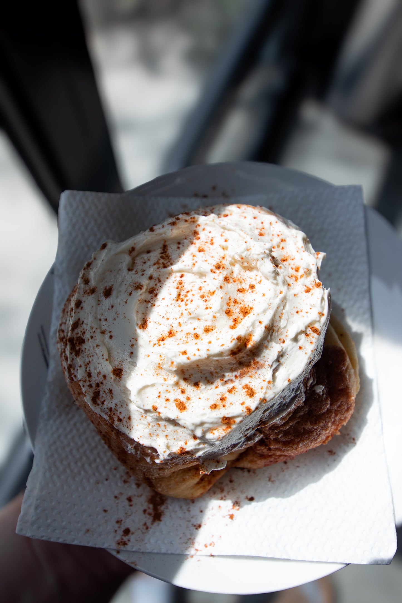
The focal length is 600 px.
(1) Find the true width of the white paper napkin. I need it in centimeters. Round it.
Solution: about 16 cm
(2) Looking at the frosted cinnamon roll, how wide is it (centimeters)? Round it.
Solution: about 11 cm
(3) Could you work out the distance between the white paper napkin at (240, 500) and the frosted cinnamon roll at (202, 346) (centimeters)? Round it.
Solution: about 8 cm
